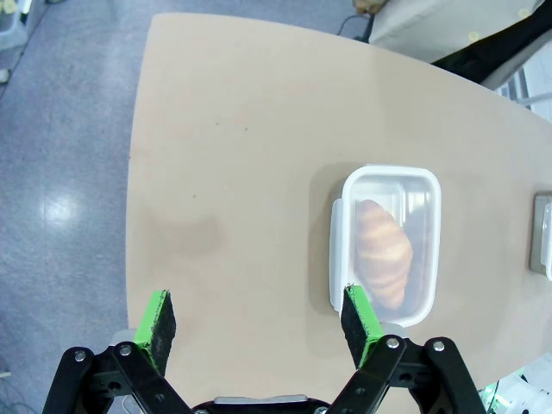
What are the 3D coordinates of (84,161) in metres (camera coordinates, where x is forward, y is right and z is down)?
(1.056, -0.749, -0.194)

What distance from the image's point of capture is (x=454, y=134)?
414 millimetres

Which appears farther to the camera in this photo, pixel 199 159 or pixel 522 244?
pixel 522 244

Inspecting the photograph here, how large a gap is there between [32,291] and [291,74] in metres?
1.356

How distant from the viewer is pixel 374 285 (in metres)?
0.390

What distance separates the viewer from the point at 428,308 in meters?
0.378

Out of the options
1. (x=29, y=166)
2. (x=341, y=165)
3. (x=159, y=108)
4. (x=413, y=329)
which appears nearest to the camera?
(x=159, y=108)

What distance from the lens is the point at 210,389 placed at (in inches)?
14.24

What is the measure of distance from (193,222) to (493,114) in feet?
1.677

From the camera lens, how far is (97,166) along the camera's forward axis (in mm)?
1070

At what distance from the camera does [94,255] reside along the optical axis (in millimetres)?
1087

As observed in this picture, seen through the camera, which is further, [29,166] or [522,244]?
[29,166]

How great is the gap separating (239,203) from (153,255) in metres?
0.115

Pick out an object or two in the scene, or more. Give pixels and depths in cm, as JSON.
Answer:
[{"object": "lidded container", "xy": [385, 246], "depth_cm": 39.9}]

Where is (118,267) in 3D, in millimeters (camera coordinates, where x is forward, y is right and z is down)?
(1110, -616, 221)

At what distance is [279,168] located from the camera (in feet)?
1.179

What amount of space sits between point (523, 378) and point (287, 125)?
1.090 metres

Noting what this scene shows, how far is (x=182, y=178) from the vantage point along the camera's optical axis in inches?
13.22
